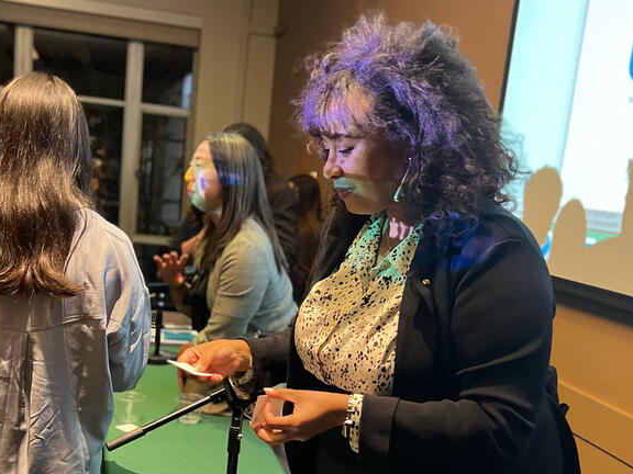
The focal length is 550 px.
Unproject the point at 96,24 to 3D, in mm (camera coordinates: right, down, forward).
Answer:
(-2152, -2077, 5320)

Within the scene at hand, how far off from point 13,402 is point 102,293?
0.99 ft

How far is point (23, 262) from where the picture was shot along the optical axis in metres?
1.12

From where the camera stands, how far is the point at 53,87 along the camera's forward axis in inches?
48.6

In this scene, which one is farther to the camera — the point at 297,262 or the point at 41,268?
the point at 297,262

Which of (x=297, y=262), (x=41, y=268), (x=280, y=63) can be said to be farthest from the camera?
(x=280, y=63)

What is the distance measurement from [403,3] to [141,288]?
107 inches

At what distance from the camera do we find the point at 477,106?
0.93 meters

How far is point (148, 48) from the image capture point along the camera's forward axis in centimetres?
560

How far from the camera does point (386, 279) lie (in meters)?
1.01

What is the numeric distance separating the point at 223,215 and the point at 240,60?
13.0 feet

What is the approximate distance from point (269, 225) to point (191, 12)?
4145 mm

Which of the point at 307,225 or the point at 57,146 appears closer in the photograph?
the point at 57,146

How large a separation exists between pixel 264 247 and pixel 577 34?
1.33m

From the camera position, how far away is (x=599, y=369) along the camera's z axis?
1.78 meters

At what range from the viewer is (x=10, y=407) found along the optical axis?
46.1 inches

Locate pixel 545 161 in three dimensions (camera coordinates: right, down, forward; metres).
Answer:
(0.83, -0.27, 2.05)

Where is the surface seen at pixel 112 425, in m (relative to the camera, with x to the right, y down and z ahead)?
(-0.71, 0.66, 1.91)

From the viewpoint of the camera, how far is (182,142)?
19.1 ft

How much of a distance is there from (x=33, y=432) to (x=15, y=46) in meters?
5.23

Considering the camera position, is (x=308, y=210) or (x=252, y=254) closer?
(x=252, y=254)

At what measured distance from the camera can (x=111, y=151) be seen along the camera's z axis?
5.65 metres

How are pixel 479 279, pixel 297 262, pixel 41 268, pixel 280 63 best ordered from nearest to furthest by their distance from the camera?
pixel 479 279 → pixel 41 268 → pixel 297 262 → pixel 280 63
